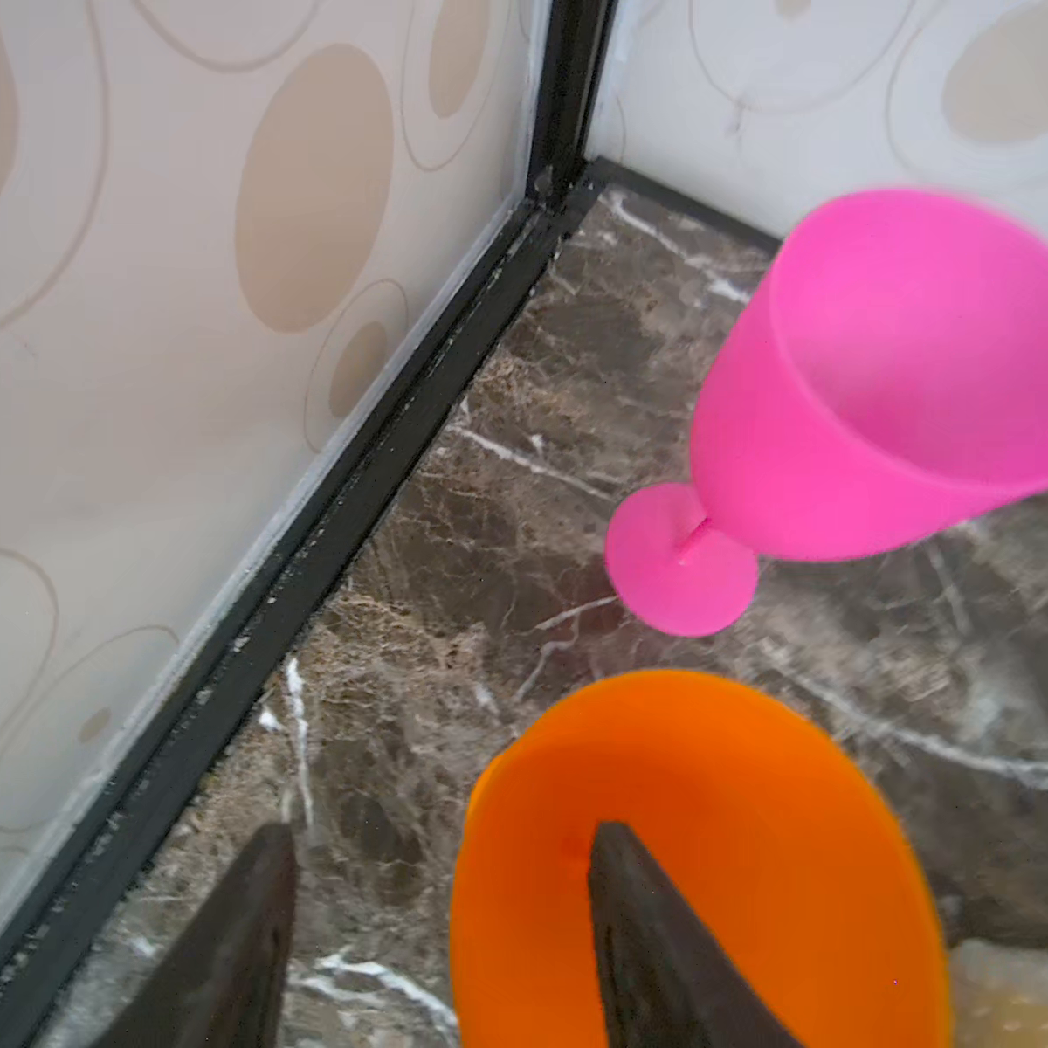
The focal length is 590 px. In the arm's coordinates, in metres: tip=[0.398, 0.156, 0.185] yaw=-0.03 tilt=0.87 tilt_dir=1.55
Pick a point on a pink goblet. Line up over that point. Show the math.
Pink goblet: pixel (911, 395)
Where the gripper would land: (441, 814)
Gap right in the image ≈ 0.145 m
Gap up in the image ≈ 0.113 m
Image right, in the arm's axes = (cos(yaw), sin(yaw)) = (cos(-0.03), sin(-0.03)) = (1.000, -0.030)
Image up, in the arm's axes = (-sin(yaw), cos(yaw)) = (0.030, 1.000)
Move = gap right × image right + gap up × image up = 0.145 × (1.000, -0.030) + 0.113 × (0.030, 1.000) = (0.148, 0.109) m
Goal = tip + move = (0.398, 0.156) + (0.148, 0.109) = (0.546, 0.265) m
Distance to move = √(0.148² + 0.109²) = 0.184 m
Already lined up (within 0.02 m)? 0.184 ≥ 0.02, so no
